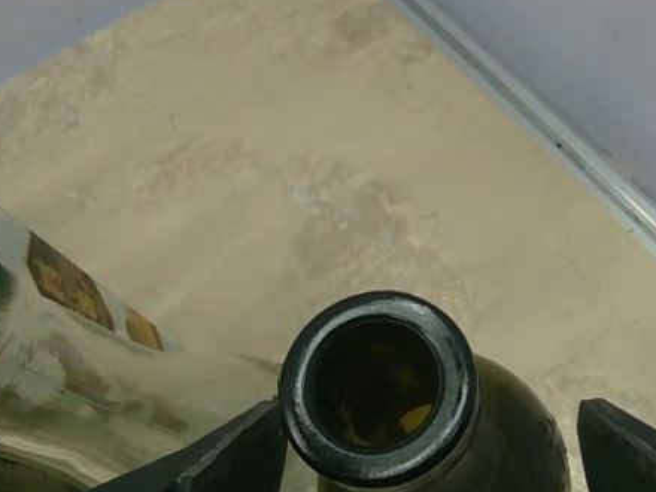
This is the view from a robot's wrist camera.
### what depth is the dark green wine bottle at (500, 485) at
0.152 m

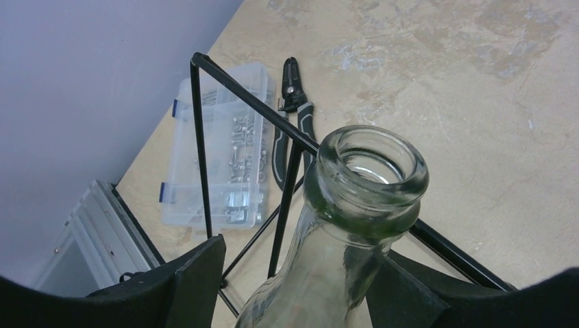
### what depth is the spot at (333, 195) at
0.082 m

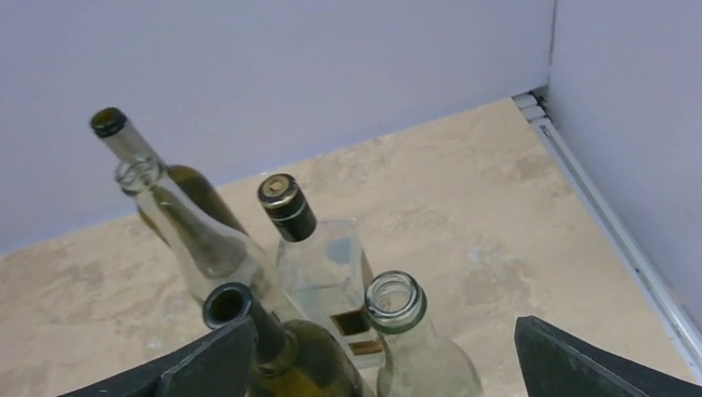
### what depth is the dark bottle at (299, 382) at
0.314 m

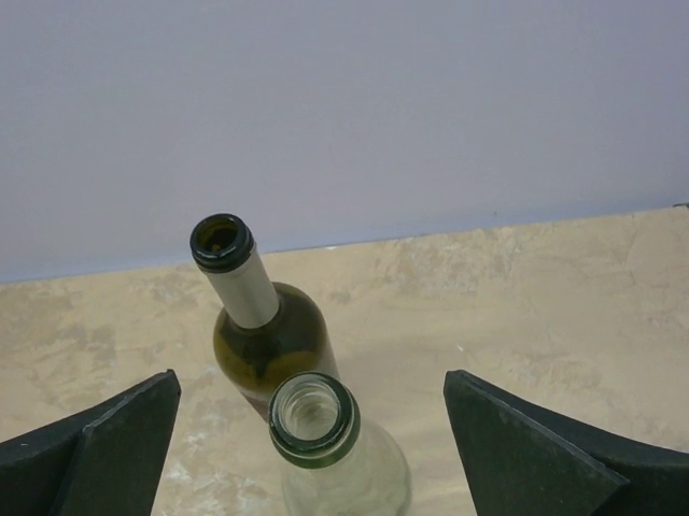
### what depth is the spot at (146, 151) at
0.439 m

